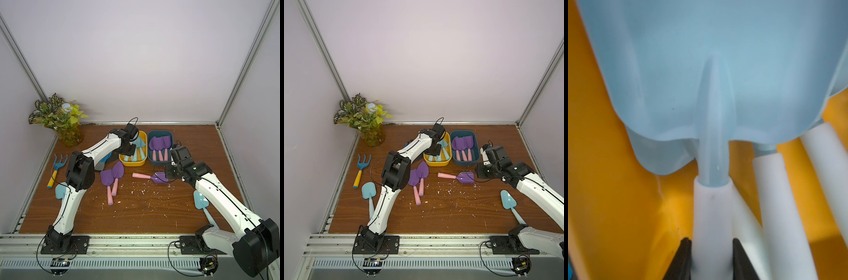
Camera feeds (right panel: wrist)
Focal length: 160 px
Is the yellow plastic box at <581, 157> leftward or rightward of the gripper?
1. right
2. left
2.
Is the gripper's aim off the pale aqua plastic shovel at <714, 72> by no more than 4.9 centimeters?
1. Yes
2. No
2.
